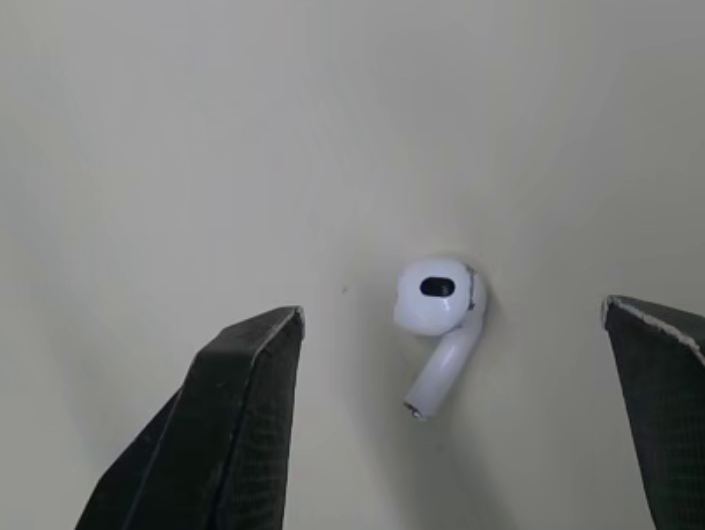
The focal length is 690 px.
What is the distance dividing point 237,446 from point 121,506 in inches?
0.46

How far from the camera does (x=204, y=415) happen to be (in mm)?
70

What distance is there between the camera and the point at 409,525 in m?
0.140

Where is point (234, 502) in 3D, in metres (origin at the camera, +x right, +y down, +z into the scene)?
(-0.011, 0.023, 0.067)

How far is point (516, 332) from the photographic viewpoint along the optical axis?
13.6 centimetres

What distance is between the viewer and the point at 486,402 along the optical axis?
13.8 centimetres

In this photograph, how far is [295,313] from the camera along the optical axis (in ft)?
0.326

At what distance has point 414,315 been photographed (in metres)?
0.132

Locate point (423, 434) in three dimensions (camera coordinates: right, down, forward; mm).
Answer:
(15, 35, 141)

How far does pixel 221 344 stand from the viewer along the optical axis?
7.9cm

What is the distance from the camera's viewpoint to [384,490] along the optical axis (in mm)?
142

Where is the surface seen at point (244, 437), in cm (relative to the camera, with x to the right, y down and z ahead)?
(-1.1, 1.8, 7.0)

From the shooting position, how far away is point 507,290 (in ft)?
0.450

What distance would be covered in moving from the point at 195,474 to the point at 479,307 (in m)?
0.081
